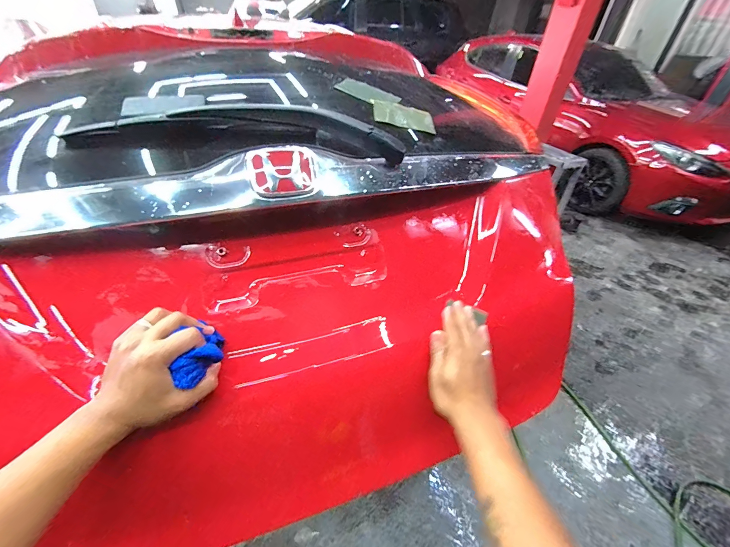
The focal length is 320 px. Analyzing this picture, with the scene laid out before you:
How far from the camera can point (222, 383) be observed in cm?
42.6

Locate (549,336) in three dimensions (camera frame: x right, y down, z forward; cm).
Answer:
(38.2, 13.2, 66.3)

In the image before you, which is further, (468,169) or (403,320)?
(468,169)

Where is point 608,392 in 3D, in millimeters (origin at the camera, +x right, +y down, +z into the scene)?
(1367, 668, 1795)

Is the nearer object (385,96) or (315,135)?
(315,135)

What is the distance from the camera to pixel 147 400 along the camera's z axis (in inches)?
13.47

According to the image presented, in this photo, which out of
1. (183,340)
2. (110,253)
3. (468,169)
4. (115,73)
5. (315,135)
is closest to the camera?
(183,340)

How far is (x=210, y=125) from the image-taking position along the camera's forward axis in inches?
18.14

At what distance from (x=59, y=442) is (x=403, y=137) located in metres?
0.61

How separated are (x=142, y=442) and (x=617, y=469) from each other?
6.203ft

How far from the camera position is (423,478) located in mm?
1346

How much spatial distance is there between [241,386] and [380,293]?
24.5 centimetres

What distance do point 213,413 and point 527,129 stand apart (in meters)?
0.87

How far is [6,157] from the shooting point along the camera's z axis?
2.023 ft

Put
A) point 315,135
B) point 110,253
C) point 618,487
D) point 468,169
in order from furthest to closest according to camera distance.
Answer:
1. point 618,487
2. point 468,169
3. point 315,135
4. point 110,253

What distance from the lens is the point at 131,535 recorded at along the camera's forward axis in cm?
39.4

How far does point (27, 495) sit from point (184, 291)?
0.24 metres

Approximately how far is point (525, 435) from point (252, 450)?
149.4cm

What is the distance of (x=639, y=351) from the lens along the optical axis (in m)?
2.00

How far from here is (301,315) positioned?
1.574ft

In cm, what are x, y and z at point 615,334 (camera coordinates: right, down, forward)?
(164.8, 40.4, 210.3)

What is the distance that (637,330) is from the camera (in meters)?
2.17

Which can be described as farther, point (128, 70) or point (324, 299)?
point (128, 70)
